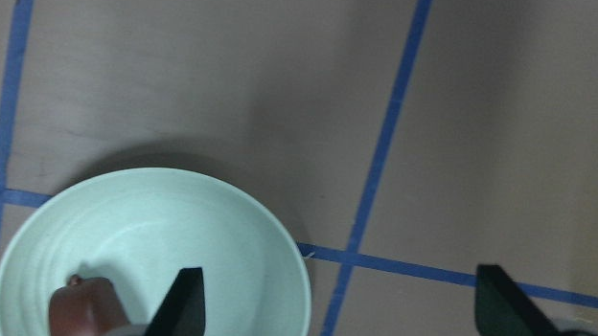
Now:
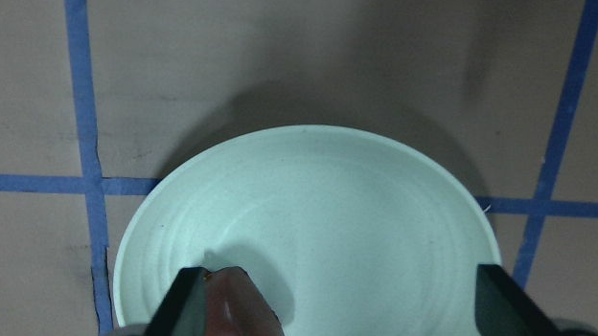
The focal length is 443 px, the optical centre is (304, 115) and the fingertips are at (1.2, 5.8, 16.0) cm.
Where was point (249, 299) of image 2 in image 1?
[110, 306]
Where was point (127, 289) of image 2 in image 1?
[7, 286]
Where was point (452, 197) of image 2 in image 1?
[281, 241]
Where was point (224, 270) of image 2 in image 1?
[93, 279]
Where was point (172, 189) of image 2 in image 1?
[61, 204]
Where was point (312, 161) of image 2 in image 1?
[181, 199]
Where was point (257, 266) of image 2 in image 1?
[123, 280]
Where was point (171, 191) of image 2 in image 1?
[60, 207]
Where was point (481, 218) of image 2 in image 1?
[297, 257]
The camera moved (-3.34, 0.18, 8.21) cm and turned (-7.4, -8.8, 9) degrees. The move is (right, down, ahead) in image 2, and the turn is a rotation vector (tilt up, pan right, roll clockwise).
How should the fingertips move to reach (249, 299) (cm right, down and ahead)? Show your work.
Same point in image 1: (110, 306)
Lens distortion: small
With the camera's turn undone = (110, 306) rotated by (7.4, 8.8, -9) degrees = (218, 254)
Shift in y = 254 − 299 = -45 px
Pixels from centre = 254 − 115 = 139 px
Depth = (focal length × move down − pixels from centre × move ahead) ÷ shift = (443 × 0.18 − 139 × 8.21) ÷ (-45) = (79.74 − 1141.19) ÷ (-45) = -1061.45 ÷ (-45) = 23.6 cm
Right of the camera = (x − centre x) × depth ÷ focal length = (249 − 304) × 23.6 ÷ 443 = -2.9 cm
Down from the camera = (y − centre y) × depth ÷ focal length = (299 − 115) × 23.6 ÷ 443 = 9.8 cm
Offset = (right, down, depth) − fingertips = (-2.9, 9.8, 23.6) − (1.2, 5.8, 16.0) = (-4.1, 4.0, 7.6) cm
Between the fingers? no
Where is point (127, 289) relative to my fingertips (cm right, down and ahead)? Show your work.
Same point in image 1: (7, 286)
Lens distortion: small
With the camera's turn undone = (7, 286) rotated by (7.4, 8.8, -9) degrees = (129, 246)
Shift in y = 246 − 289 = -43 px
Pixels from centre = 246 − 115 = 131 px
Depth = (focal length × move down − pixels from centre × move ahead) ÷ shift = (443 × 0.18 − 131 × 8.21) ÷ (-43) = (79.74 − 1075.51) ÷ (-43) = -995.77 ÷ (-43) = 23.2 cm
Right of the camera = (x − centre x) × depth ÷ focal length = (127 − 304) × 23.2 ÷ 443 = -9.3 cm
Down from the camera = (y − centre y) × depth ÷ focal length = (289 − 115) × 23.2 ÷ 443 = 9.1 cm
Offset = (right, down, depth) − fingertips = (-9.3, 9.1, 23.2) − (1.2, 5.8, 16.0) = (-10.5, 3.3, 7.2) cm
Between the fingers? no
